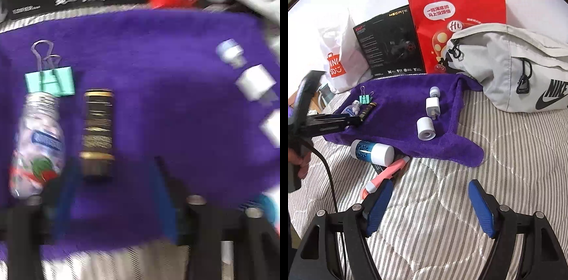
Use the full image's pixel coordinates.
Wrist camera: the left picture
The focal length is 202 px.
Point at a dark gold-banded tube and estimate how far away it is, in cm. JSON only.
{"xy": [97, 133], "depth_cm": 15.7}
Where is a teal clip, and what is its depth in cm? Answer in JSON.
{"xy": [49, 82], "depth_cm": 17.4}
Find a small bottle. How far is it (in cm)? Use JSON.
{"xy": [39, 145], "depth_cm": 12.8}
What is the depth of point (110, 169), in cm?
14.6
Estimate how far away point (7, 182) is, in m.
0.130
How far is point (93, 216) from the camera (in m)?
0.133
